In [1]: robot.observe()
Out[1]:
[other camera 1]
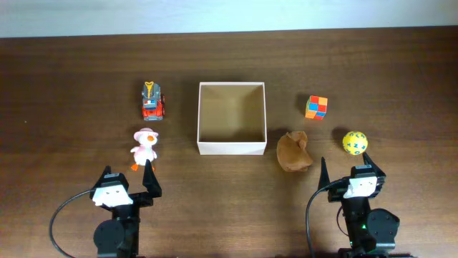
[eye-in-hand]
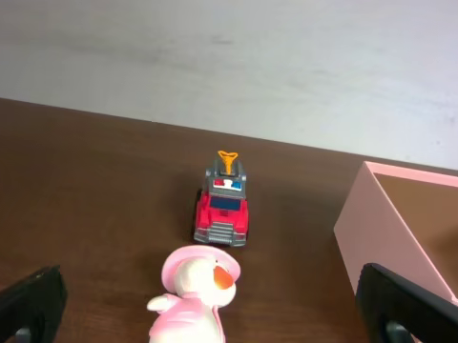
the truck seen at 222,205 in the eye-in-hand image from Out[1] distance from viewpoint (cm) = 32.2
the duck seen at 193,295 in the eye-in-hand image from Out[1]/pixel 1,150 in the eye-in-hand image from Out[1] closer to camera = duck seen at 193,295 in the eye-in-hand image from Out[1]
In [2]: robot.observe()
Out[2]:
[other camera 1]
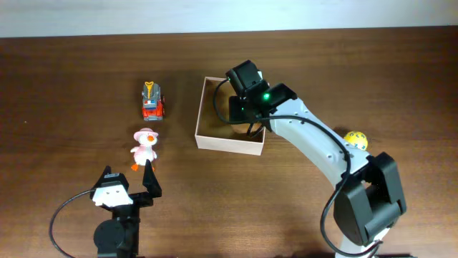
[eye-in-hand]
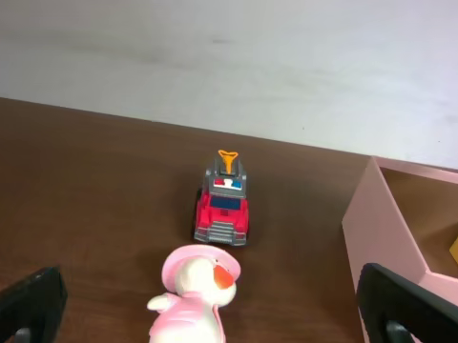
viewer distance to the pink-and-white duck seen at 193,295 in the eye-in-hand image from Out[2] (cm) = 23.0
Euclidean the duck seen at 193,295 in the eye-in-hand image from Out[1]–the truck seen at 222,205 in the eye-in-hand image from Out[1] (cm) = 11.0
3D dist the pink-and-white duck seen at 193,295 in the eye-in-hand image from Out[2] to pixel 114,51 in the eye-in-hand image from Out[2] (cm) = 48.4
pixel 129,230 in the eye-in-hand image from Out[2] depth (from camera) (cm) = 33.9
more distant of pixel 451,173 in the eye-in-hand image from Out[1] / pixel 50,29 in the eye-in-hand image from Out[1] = pixel 451,173 in the eye-in-hand image from Out[1]
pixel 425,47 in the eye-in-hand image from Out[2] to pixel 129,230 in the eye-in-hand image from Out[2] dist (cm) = 55.6
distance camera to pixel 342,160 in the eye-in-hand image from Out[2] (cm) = 59.1
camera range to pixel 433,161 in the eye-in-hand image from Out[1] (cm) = 63.9
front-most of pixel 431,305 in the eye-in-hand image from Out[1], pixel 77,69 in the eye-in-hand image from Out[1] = pixel 431,305 in the eye-in-hand image from Out[1]
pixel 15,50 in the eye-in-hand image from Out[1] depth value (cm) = 55.6
